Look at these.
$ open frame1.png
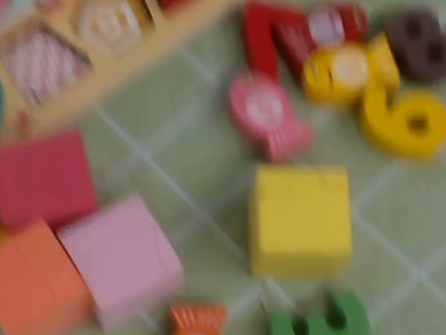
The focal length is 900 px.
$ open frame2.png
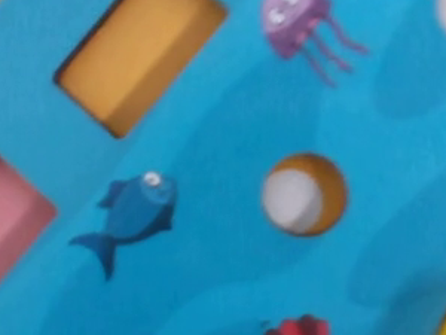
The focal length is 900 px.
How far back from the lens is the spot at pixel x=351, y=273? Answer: Depth: 13.2cm.
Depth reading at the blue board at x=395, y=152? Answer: The blue board at x=395, y=152 sits about 13.1cm away.
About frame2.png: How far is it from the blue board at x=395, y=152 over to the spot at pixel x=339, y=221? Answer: 1.2cm or so.
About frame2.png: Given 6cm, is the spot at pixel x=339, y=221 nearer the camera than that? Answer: No
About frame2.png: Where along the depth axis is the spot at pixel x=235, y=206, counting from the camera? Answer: Roughly 13.2cm.
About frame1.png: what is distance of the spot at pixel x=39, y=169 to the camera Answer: The spot at pixel x=39, y=169 sits about 37.1cm away.
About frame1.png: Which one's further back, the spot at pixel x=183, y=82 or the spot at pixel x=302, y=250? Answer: I'd go with the spot at pixel x=183, y=82.
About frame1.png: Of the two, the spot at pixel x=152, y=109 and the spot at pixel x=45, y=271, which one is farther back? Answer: The farther one is the spot at pixel x=152, y=109.
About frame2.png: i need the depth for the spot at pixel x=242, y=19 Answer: About 13.1cm from the camera.
